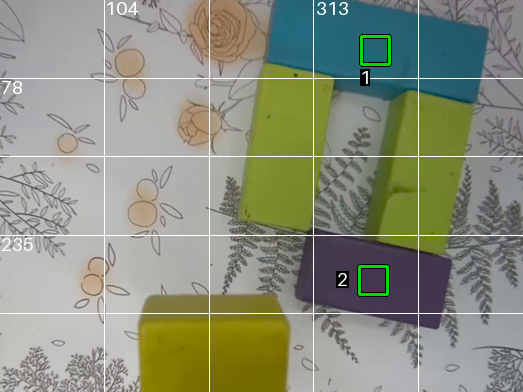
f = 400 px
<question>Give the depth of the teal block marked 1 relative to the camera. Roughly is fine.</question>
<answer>About 0.16 meters.</answer>
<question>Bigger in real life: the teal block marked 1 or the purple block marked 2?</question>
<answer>The teal block is the larger one.</answer>
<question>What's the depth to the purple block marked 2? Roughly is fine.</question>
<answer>It's roughly 0.17 meters from the lens.</answer>
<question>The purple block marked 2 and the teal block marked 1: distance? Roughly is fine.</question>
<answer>The distance is about 0.09 meters.</answer>
